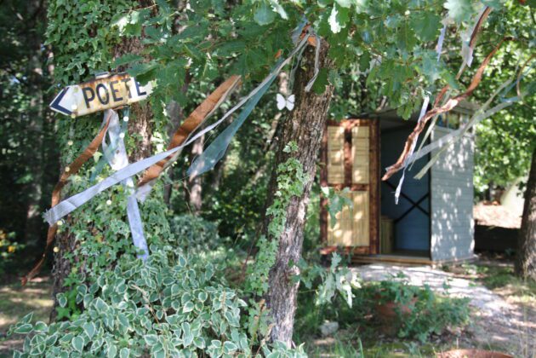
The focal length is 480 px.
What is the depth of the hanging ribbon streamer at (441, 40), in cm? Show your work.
Edges: (447, 14), (436, 58)
Real span: about 22.0 cm
Span in the image = sqrt((447 - 436)^2 + (58 - 14)^2) = 45 px
Distance from the camera = focal length * real span / span in the image = 480 * 22.0 / 45 = 234.7 cm
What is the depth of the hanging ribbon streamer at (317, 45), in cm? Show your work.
Edges: (313, 34), (309, 91)
Real span: about 30.7 cm
Span in the image = sqrt((313 - 309)^2 + (91 - 34)^2) = 57 px
Distance from the camera = focal length * real span / span in the image = 480 * 30.7 / 57 = 258.5 cm
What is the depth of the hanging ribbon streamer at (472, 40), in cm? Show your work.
Edges: (484, 5), (457, 78)
Real span: about 37.5 cm
Span in the image = sqrt((484 - 457)^2 + (78 - 5)^2) = 78 px
Distance from the camera = focal length * real span / span in the image = 480 * 37.5 / 78 = 230.8 cm
